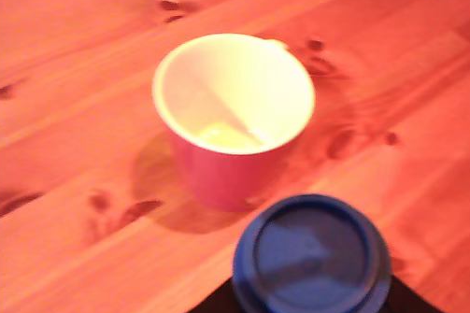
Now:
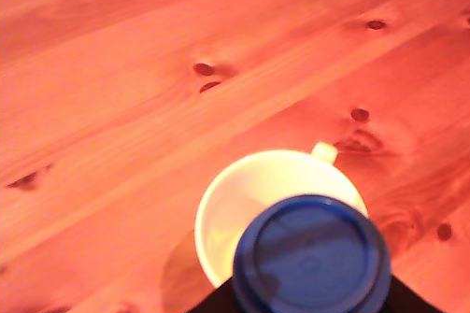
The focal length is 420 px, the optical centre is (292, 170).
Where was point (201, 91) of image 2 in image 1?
[166, 22]
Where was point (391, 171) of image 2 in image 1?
[343, 90]
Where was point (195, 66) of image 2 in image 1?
[160, 3]
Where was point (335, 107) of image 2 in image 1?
[292, 39]
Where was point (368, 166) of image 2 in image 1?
[323, 86]
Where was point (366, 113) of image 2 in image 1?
[320, 44]
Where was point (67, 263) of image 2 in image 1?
[41, 158]
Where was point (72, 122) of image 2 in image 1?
[44, 45]
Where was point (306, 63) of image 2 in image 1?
[265, 2]
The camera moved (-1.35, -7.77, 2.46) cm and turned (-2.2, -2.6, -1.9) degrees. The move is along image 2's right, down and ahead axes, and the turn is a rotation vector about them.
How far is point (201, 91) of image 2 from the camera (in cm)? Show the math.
Match in image 1: (166, 22)
Lens distortion: small
Without the rotation = (166, 22) rotated by (2.2, 2.6, 1.9) degrees = (190, 2)
Parallax in y = 2 - 91 = -89 px
Pixels from centre = 2 - 170 = -168 px
Depth = (focal length * move down - pixels from centre * move ahead) / parallax = (420 * (-7.77) - (-168) * 2.46) / (-89) = (-3263.4 - (-413.28)) / (-89) = -2850.12 / (-89) = 32.0 cm
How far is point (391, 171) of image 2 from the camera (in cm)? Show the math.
Match in image 1: (343, 90)
Lens distortion: small
Without the rotation = (343, 90) rotated by (2.2, 2.6, 1.9) degrees = (366, 75)
Parallax in y = 75 - 171 = -96 px
Pixels from centre = 75 - 170 = -95 px
Depth = (focal length * move down - pixels from centre * move ahead) / parallax = (420 * (-7.77) - (-95) * 2.46) / (-96) = (-3263.4 - (-233.7)) / (-96) = -3029.7 / (-96) = 31.6 cm
